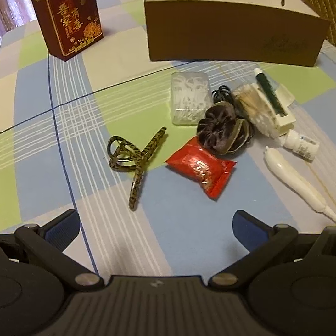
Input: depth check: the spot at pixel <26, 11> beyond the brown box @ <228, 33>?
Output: yes
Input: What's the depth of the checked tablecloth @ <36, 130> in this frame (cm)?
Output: 31.5 cm
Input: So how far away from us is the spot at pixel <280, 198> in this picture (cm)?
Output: 25.7 cm
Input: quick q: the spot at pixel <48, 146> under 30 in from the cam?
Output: yes
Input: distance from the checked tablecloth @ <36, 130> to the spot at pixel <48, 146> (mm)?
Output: 43 mm
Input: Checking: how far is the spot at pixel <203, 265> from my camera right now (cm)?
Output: 22.4 cm
